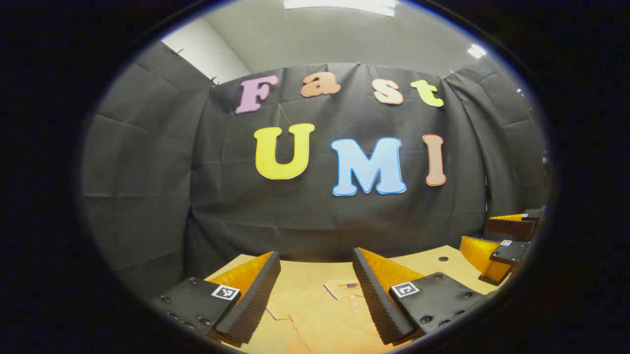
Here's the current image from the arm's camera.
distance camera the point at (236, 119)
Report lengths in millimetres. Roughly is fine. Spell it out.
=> eight hundred ninety-seven millimetres
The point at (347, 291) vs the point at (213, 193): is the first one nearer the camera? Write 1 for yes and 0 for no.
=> 1
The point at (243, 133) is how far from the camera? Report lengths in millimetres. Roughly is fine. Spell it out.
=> eight hundred seventy-seven millimetres
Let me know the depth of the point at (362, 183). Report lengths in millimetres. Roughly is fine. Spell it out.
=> seven hundred sixty-eight millimetres
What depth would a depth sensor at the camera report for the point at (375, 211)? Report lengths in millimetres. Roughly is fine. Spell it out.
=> seven hundred fifty-five millimetres
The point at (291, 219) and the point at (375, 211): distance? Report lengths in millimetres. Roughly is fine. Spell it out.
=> four hundred thirty-seven millimetres
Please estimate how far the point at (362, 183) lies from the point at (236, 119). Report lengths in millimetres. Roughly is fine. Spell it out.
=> nine hundred twenty-nine millimetres
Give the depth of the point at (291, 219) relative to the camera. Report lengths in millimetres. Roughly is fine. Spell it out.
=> seven hundred eighty-seven millimetres
